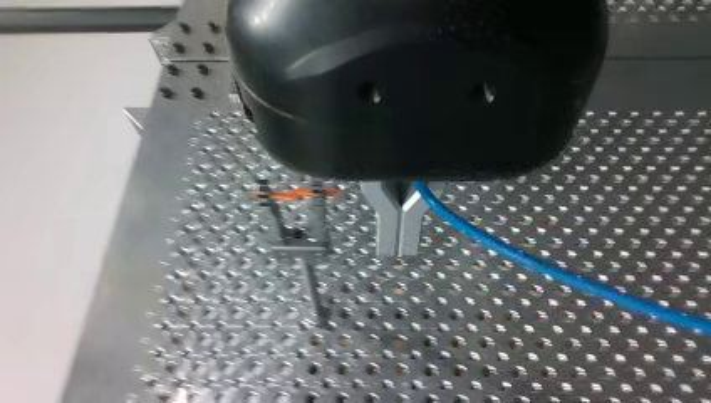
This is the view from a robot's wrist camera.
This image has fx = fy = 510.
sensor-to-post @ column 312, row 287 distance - 32 centimetres
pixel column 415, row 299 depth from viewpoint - 38 centimetres
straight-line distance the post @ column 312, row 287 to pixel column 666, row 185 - 31 centimetres
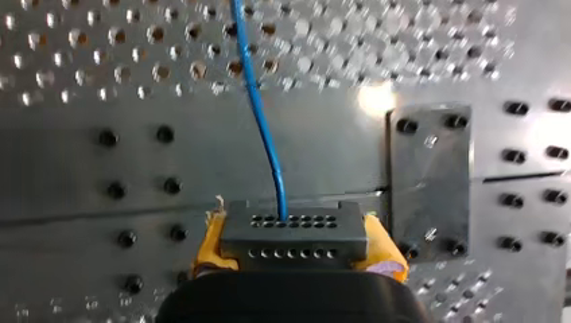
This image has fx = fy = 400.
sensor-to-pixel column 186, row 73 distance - 22 centimetres
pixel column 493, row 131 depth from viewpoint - 25 centimetres
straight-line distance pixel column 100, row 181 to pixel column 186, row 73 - 8 centimetres
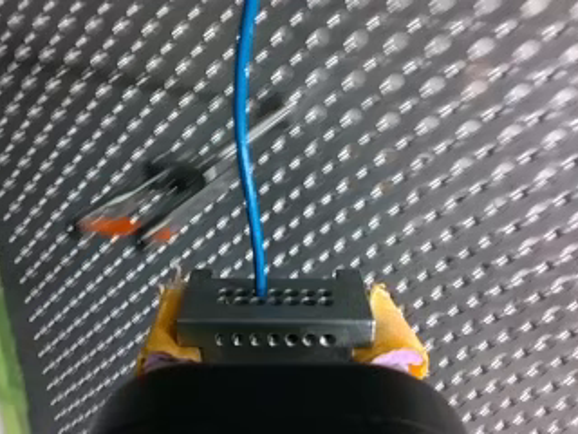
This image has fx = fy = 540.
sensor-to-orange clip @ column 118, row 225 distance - 18 centimetres
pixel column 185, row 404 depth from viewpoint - 7 centimetres
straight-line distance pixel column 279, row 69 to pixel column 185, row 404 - 25 centimetres
